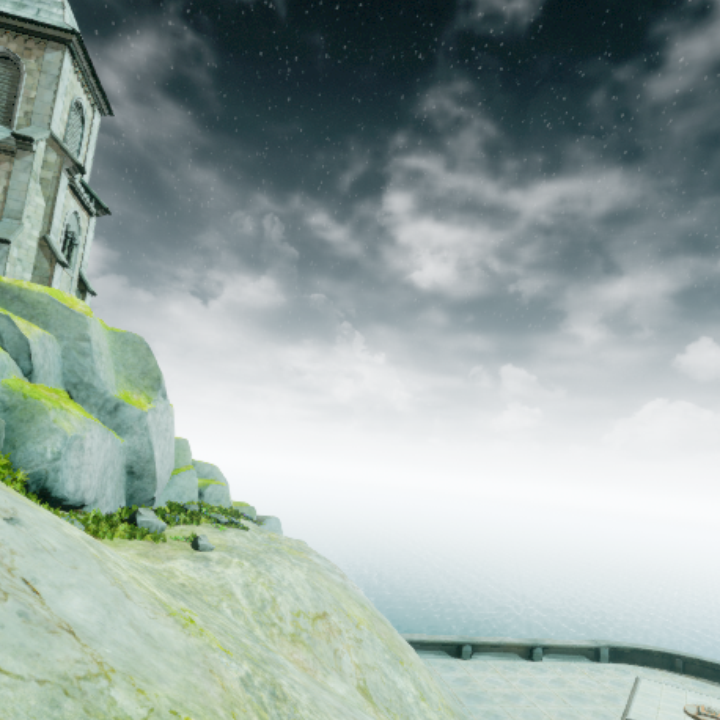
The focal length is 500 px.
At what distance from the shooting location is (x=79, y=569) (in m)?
6.88

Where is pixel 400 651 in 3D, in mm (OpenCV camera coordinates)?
(1399, 10138, 16240)

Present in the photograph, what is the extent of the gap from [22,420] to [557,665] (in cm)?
2404

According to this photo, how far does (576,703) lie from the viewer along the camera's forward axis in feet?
59.4

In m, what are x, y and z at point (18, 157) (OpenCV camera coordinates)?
(-15.15, -8.71, 24.28)

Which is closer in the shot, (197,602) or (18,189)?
(197,602)

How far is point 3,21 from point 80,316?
685 inches

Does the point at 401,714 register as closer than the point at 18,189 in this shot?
Yes

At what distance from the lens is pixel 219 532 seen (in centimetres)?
1737

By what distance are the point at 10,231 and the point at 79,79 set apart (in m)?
10.1

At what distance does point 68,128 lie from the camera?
27255 millimetres

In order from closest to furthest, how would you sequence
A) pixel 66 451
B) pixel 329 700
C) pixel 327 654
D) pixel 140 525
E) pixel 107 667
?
1. pixel 107 667
2. pixel 329 700
3. pixel 327 654
4. pixel 66 451
5. pixel 140 525

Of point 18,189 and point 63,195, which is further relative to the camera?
point 63,195

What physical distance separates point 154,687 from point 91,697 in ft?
2.91

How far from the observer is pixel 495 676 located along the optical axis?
20.2 meters

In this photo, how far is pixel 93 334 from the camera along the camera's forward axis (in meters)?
18.3

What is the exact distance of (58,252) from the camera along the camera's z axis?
24402 millimetres

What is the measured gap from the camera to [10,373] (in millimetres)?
14088

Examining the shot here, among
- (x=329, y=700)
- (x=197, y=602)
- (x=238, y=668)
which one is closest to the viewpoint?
(x=238, y=668)

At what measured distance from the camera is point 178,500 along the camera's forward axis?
21783 mm

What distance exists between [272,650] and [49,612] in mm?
6858

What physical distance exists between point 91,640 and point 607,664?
26.2 metres

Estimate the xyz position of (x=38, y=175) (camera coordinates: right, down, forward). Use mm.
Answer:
(-14707, -8211, 24940)
